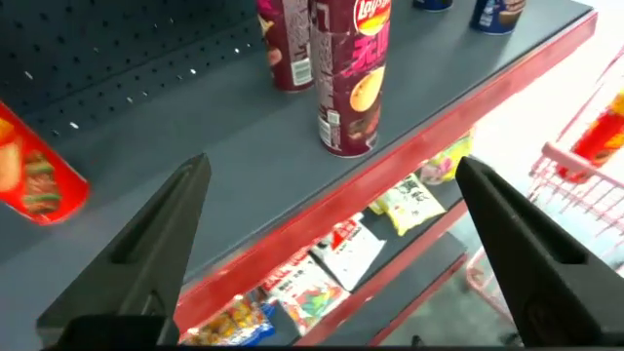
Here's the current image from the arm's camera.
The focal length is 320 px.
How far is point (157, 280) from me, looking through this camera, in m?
It's about 0.084 m away.
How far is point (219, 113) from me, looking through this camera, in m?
It's about 0.414 m away.
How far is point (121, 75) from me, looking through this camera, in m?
It's about 0.408 m away.
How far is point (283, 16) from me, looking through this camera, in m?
It's about 0.347 m away.
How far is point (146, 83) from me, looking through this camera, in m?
It's about 0.432 m away.
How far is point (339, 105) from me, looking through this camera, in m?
It's about 0.291 m away.
